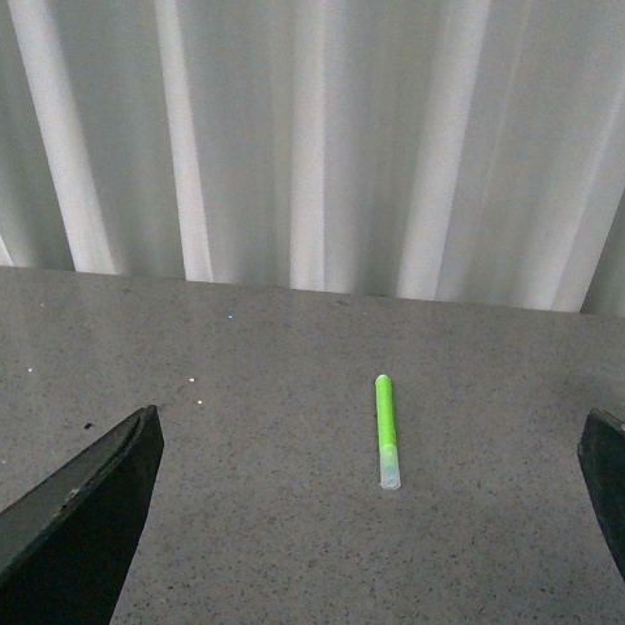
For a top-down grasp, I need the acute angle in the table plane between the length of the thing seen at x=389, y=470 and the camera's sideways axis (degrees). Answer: 87°
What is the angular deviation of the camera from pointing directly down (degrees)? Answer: 60°
